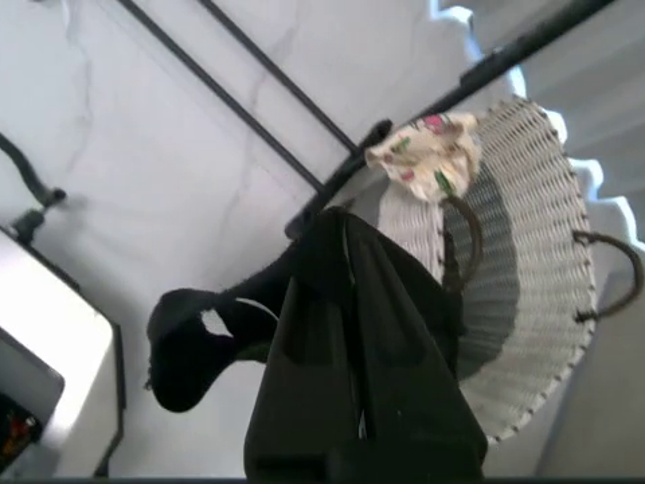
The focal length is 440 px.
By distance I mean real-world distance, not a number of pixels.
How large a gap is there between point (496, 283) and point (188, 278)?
61.4cm

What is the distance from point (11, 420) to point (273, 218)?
1.972ft

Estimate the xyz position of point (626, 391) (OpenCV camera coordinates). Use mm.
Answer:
(790, 390, 1163)

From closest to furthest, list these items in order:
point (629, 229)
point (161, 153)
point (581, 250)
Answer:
1. point (581, 250)
2. point (161, 153)
3. point (629, 229)

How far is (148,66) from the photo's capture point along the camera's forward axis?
0.908m

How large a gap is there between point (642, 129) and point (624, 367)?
654 millimetres

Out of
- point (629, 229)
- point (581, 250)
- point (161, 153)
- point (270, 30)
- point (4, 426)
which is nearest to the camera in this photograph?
point (4, 426)

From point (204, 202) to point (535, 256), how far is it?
0.653 metres

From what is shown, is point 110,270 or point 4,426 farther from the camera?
point 110,270

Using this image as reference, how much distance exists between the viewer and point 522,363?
0.714 m

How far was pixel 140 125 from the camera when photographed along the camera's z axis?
884mm

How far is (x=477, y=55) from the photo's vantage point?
4.358 ft

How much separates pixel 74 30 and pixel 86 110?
174 millimetres

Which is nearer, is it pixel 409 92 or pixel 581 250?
pixel 581 250

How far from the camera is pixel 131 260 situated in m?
0.839

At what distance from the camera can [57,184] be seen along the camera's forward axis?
31.55 inches

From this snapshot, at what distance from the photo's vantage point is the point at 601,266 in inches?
55.93

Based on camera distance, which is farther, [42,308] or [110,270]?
[110,270]

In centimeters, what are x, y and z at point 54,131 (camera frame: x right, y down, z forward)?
(-52.0, -21.5, 81.2)

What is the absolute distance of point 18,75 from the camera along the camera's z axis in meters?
0.798

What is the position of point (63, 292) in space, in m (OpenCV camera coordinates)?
(-0.347, 0.068, 0.563)

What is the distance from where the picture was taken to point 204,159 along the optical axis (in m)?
0.931

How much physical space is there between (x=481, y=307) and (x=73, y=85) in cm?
92.9
